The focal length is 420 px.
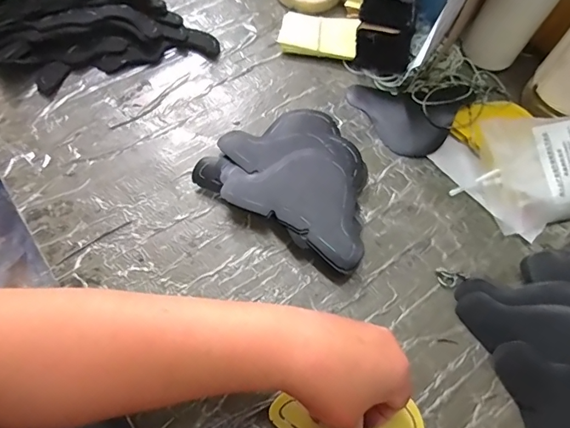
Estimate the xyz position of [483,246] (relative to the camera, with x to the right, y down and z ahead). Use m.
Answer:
(0.191, 0.031, 0.410)

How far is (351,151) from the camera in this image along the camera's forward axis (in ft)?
1.385

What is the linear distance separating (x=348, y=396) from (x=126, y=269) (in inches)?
8.76

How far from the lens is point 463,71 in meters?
0.495

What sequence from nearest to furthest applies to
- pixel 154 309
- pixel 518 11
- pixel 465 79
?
pixel 154 309, pixel 518 11, pixel 465 79

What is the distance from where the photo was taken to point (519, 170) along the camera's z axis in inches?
16.11

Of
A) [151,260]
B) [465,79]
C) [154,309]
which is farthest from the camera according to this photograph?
[465,79]

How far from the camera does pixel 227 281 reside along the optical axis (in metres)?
0.382

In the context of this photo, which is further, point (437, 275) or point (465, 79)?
point (465, 79)

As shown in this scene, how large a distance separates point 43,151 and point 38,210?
6.9 centimetres

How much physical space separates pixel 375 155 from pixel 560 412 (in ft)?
0.897

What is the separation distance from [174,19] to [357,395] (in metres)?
0.449

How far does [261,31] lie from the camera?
20.20 inches

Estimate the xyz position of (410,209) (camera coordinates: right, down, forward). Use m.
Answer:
(0.125, -0.005, 0.423)

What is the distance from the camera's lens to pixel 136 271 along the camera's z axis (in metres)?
0.380

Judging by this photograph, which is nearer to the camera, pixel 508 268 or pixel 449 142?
pixel 508 268

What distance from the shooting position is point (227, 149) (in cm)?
41.1

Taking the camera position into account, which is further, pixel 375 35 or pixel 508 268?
pixel 375 35

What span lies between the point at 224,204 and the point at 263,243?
0.056 meters

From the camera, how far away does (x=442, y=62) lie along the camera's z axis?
1.621 feet

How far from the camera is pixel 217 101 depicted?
0.466 m

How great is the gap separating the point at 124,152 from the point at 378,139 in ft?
0.872

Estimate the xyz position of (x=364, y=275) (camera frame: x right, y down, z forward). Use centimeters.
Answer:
(7.3, 5.7, 39.3)
